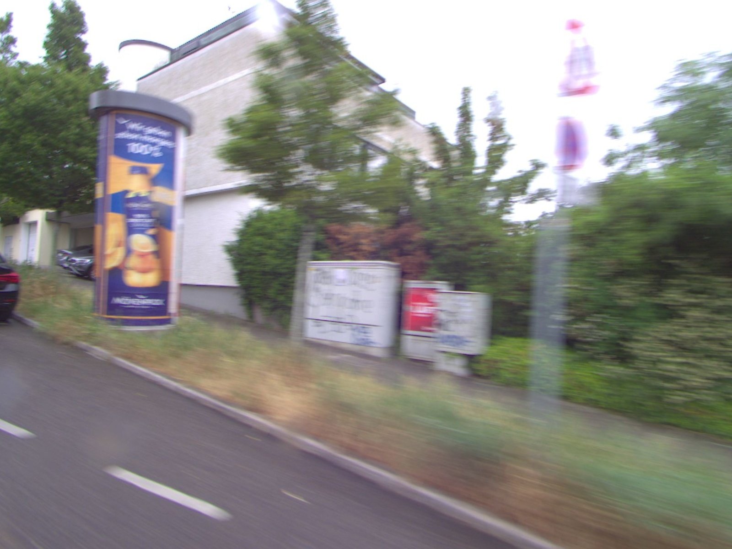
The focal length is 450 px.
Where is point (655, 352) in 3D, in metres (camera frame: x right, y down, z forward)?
(4.06, 1.06, 6.15)

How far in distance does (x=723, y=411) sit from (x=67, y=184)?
48.2 ft

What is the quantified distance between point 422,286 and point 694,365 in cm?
426

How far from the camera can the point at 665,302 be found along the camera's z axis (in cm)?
615

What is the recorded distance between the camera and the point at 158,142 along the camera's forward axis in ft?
26.2

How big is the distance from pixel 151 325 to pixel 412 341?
15.1 ft

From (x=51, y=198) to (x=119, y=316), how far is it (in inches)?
209

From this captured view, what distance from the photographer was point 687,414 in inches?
225

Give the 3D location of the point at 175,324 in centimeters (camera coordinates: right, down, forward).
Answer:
(-344, 88, 830)

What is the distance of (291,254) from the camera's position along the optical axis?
421 inches

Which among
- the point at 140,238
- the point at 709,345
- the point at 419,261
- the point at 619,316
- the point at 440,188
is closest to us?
the point at 709,345

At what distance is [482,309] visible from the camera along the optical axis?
7.66m

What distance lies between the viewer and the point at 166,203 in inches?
320

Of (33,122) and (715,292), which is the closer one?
(715,292)

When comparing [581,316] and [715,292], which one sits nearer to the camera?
[715,292]

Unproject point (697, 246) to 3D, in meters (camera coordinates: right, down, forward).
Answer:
(5.08, -0.42, 6.74)

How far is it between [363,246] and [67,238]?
65.6 ft

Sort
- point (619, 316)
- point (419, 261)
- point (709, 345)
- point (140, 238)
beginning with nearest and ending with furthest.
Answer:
point (709, 345) < point (619, 316) < point (140, 238) < point (419, 261)

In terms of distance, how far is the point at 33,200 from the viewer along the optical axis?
10547mm

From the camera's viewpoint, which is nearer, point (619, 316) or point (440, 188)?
point (619, 316)

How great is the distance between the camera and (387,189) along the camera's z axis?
218 inches

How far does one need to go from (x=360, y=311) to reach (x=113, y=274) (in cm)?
433

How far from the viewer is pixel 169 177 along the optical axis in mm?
8140
